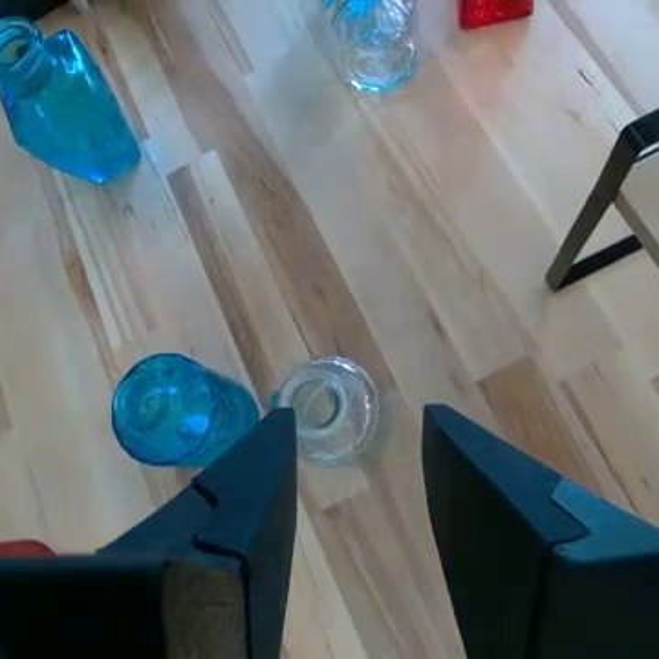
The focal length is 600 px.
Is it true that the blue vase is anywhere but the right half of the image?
Yes
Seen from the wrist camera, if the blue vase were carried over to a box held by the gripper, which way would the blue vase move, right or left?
Right
